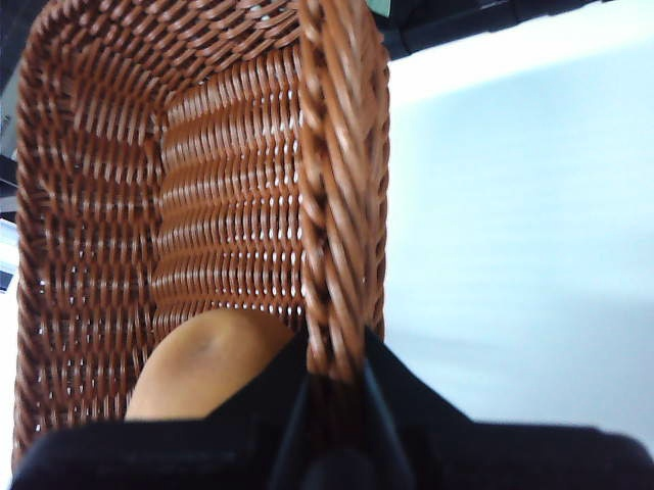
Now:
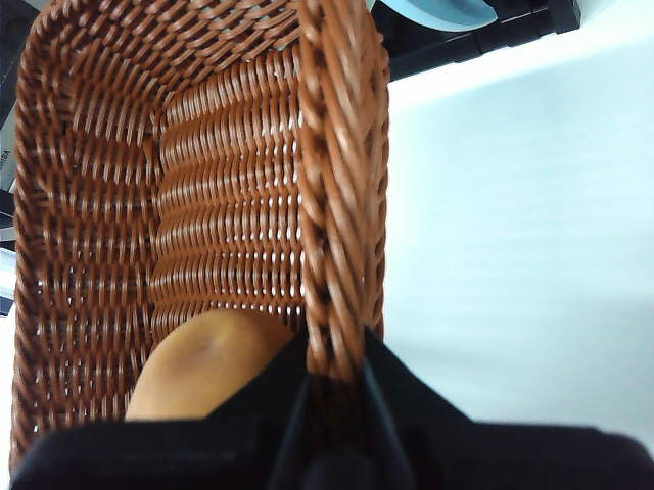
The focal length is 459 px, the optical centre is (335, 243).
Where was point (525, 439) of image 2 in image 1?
on the gripper
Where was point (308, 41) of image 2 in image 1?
moved
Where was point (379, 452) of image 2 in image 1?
on the gripper
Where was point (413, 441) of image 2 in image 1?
on the gripper
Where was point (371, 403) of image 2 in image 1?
on the gripper
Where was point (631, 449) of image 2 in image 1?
on the gripper
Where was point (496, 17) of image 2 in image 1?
out of view
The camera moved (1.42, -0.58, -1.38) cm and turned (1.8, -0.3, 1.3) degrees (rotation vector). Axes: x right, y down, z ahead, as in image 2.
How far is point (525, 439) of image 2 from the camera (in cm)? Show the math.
Same point in image 1: it moves with the camera, so can't triangulate
Depth: about 5.7 cm
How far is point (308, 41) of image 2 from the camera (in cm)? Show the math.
Same point in image 1: it moved, so can't triangulate
Depth: about 10.8 cm
